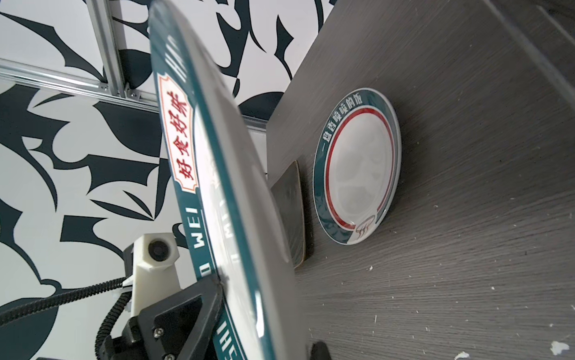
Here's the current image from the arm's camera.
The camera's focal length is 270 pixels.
### Is the round plate @ (357, 172) farther from the camera than point (444, 125), or is it the other way around?
I think the round plate @ (357, 172).

### How distant is point (444, 125) from the round plate @ (357, 172)?
About 13.7 cm apart.

### what depth is point (465, 75) at
Point (465, 75) sits about 25.4 cm away.

### Tell me if point (302, 157) is nearer to the camera than 90 cm.
yes

### Does point (345, 284) fall at a range of less than 20 cm from the camera?
no

### What's the range from the camera to point (329, 10)?
Looks like 57.5 cm.

### Find the depth of point (102, 151).
71.8 cm from the camera.

